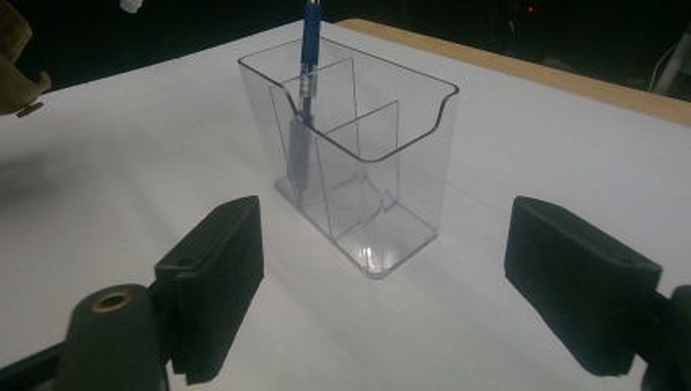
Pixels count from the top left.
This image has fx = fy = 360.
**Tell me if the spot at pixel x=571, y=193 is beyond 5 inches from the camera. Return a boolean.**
true

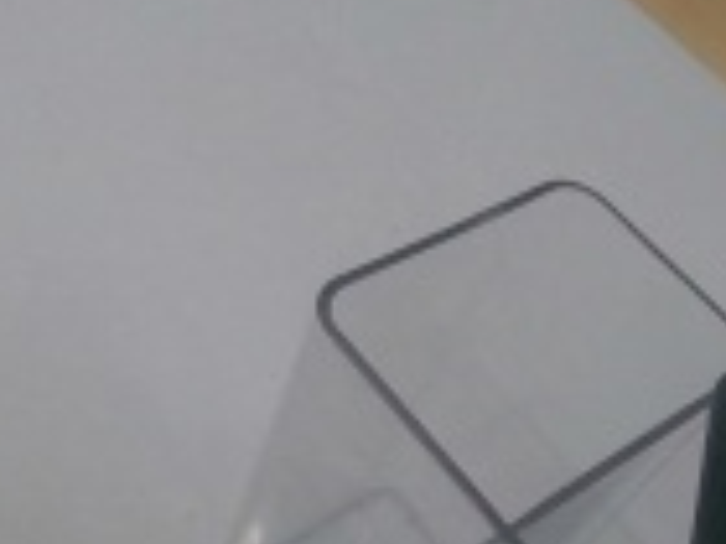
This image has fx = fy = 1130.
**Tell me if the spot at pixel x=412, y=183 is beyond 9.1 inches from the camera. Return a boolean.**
true

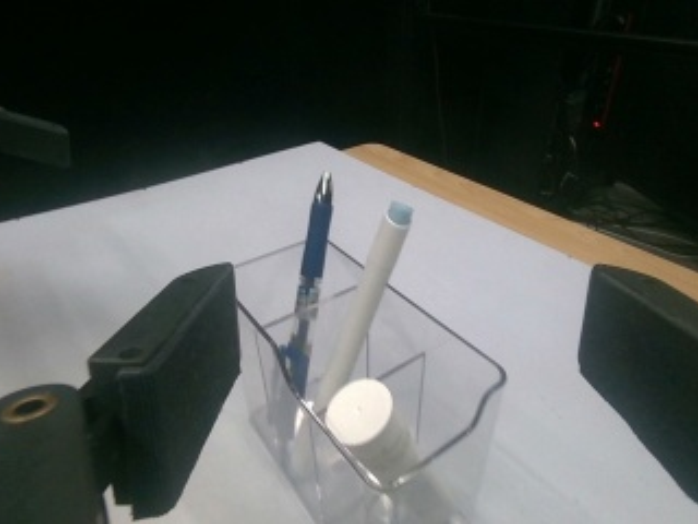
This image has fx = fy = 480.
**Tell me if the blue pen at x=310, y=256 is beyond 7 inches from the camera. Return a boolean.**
true

